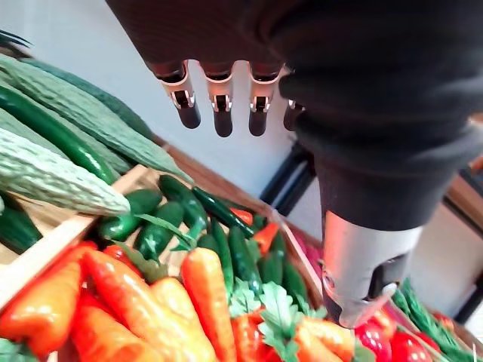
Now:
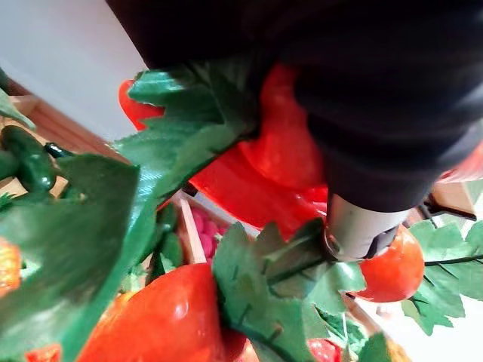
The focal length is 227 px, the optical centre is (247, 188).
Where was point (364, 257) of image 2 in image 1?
on the gripper
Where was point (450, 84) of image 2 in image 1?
out of view
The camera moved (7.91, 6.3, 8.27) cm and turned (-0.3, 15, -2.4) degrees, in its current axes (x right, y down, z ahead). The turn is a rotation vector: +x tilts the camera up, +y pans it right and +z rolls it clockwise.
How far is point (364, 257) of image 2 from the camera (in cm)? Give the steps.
Match in image 1: it moves with the camera, so can't triangulate
Estimated depth: about 8.1 cm
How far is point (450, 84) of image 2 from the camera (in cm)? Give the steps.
Match in image 1: out of view, so can't triangulate
Estimated depth: about 4.5 cm
